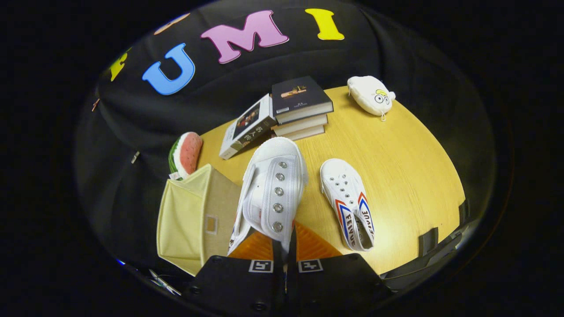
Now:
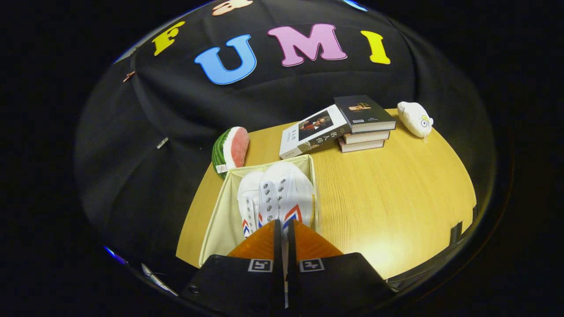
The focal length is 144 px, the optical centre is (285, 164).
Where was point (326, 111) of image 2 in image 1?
[259, 102]
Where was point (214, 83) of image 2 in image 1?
[163, 94]
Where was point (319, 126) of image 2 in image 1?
[248, 121]
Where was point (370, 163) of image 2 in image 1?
[306, 154]
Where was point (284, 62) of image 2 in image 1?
[221, 60]
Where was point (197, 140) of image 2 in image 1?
[163, 149]
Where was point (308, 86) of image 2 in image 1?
[250, 78]
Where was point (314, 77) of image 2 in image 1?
[255, 67]
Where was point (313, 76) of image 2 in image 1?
[254, 66]
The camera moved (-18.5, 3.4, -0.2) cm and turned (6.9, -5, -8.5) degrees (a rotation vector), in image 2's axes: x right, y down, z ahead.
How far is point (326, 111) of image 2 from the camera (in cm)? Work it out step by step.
Same point in image 1: (259, 102)
Lens distortion: too large to triangulate
Depth by eye ≈ 53.7 cm
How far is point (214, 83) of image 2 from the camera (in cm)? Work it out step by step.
Same point in image 1: (163, 94)
Lens distortion: too large to triangulate
Depth by eye ≈ 62.3 cm
